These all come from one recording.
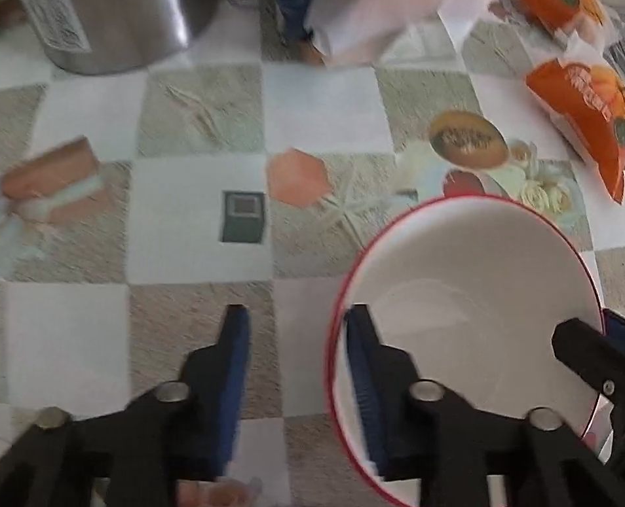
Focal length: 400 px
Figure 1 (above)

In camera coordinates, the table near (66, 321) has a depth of 16 centimeters.
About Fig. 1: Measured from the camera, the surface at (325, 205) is 19 centimeters away.
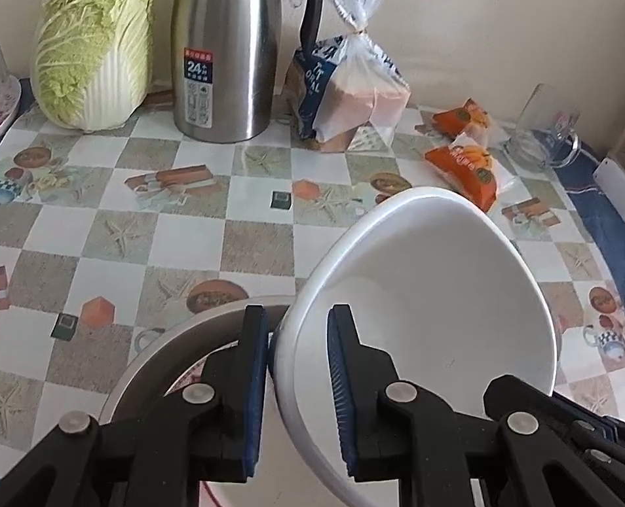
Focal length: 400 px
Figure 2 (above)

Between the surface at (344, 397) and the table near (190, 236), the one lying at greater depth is the table near (190, 236).
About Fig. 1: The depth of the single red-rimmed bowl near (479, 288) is 17 centimeters.
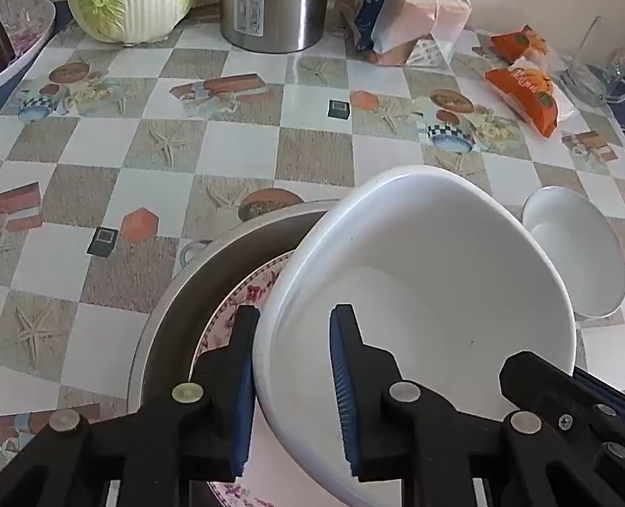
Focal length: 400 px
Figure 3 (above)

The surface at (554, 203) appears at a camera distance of 29 centimeters.
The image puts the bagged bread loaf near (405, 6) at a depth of 33 centimeters.
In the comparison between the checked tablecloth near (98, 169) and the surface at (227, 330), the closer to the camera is the surface at (227, 330).
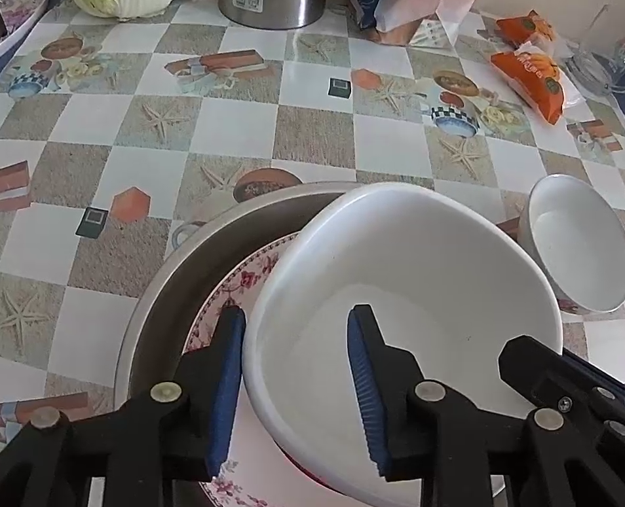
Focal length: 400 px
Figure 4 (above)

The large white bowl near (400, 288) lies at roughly 17 centimeters from the camera.
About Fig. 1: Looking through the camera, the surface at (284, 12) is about 17 centimeters away.
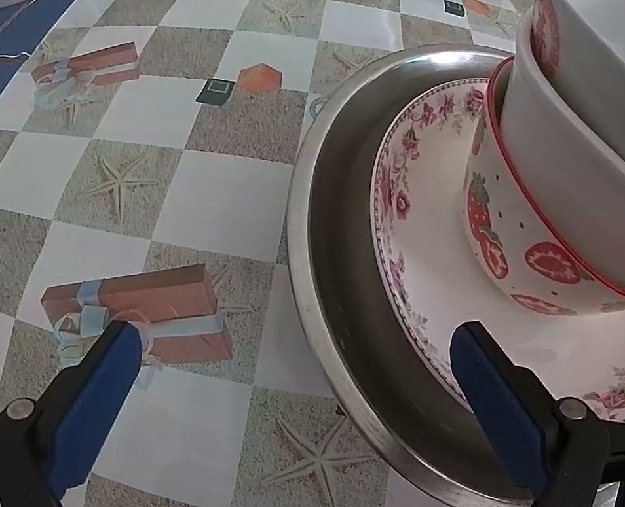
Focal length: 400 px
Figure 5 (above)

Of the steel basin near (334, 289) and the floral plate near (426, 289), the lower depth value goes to the steel basin.
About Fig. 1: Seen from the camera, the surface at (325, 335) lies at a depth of 18 centimeters.
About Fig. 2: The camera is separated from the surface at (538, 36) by 49 centimeters.
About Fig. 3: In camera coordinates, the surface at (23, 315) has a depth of 24 centimeters.
